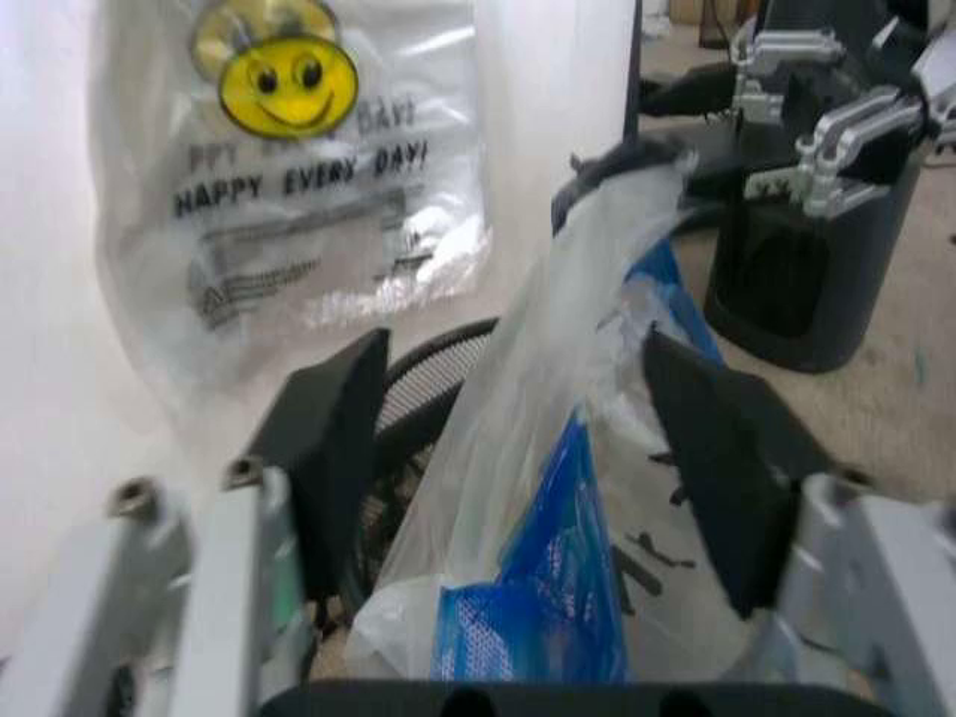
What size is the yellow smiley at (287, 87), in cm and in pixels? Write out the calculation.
Physical size ≈ 10.4 cm
Edges: (220, 87), (357, 87)
Apparent size = 357 - 220 = 137 px
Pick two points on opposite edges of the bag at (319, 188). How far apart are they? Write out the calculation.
Physical size ≈ 29.6 cm
Edges: (99, 199), (480, 181)
Apparent size = √((480 - 99)² + (199 - 181)²) = 381 px
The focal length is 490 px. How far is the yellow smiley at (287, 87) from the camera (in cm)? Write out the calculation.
Distance = focal length × physical size / apparent size = 490 × 10.4 / 137 = 37.2 cm
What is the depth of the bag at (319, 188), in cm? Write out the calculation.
Distance = focal length × physical size / apparent size = 490 × 29.6 / 381 = 38.1 cm
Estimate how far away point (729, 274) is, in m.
0.782
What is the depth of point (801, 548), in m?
0.084
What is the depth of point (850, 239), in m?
0.660
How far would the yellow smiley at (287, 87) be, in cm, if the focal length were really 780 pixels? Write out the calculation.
Distance = focal length × physical size / apparent size = 780 × 10.4 / 137 = 59.2 cm
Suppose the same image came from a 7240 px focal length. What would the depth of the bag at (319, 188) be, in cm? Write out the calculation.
Distance = focal length × physical size / apparent size = 7240 × 29.6 / 381 = 562.5 cm
